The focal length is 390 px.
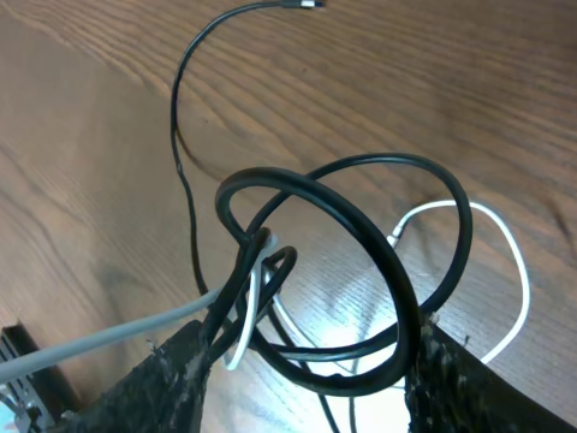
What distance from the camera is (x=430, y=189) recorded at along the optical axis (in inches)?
10.06

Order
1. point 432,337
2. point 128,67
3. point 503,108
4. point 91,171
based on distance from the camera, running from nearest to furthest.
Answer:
1. point 432,337
2. point 503,108
3. point 128,67
4. point 91,171

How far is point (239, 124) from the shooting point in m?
0.34

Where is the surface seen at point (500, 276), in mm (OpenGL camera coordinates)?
(128, -36, -233)

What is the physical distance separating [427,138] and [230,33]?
20.8cm

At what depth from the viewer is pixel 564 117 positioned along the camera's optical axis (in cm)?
21.7

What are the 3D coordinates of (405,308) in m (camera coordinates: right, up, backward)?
(0.027, -0.021, -0.089)

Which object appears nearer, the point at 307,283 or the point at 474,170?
the point at 474,170

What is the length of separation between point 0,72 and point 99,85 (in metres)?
0.28

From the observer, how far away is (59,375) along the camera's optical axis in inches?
19.35

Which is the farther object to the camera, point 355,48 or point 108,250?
point 108,250

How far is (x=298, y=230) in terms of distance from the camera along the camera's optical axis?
30.9cm

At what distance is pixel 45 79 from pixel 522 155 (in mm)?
578

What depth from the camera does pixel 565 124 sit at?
0.22 metres

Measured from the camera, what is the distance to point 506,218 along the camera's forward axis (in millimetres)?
232

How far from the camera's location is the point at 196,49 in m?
0.37

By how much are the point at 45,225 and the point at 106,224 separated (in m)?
0.14

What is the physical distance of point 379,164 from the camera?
0.901 ft

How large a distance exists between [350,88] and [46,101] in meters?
0.45

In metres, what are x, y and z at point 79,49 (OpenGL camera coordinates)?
(-0.261, 0.208, -0.484)

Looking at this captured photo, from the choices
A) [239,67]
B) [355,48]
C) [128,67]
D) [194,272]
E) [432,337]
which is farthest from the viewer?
[128,67]

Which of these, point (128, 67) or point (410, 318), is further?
point (128, 67)
